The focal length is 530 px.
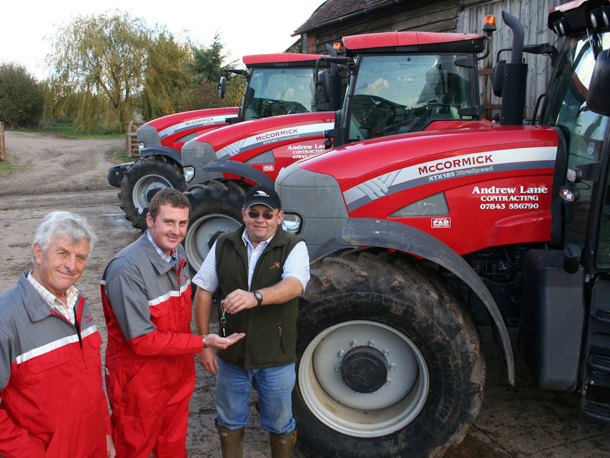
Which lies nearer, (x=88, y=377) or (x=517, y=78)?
(x=88, y=377)

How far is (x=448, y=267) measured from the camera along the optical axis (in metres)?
2.69

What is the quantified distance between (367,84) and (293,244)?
2.83m

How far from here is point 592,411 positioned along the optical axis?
8.87 ft

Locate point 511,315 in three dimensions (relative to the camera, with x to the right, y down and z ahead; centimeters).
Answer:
(128, 54, 335)

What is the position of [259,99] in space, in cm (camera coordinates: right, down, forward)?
(-67, -188, 775)

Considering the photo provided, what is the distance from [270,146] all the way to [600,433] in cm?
450

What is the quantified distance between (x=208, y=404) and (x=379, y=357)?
1.41 metres

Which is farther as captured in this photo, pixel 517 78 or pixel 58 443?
pixel 517 78

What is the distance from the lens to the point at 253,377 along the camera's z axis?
106 inches

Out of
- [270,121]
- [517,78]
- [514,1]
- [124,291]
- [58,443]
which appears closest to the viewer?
[58,443]

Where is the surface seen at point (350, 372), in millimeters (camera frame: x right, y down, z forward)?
(245, 776, 2898)

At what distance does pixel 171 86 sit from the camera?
1073 inches

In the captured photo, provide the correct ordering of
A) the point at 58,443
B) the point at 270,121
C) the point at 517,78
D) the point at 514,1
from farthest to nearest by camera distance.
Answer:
the point at 514,1
the point at 270,121
the point at 517,78
the point at 58,443

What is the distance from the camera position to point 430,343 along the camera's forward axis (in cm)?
274

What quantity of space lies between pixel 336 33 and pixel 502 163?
12.0 m

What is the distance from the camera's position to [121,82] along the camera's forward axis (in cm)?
2712

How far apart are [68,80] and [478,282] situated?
28.2 meters

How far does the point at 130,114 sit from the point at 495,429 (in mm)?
26742

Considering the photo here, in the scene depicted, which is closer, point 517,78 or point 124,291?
point 124,291

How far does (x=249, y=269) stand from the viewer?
260 centimetres

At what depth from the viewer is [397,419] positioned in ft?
9.54

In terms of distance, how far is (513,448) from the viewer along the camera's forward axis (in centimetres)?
312
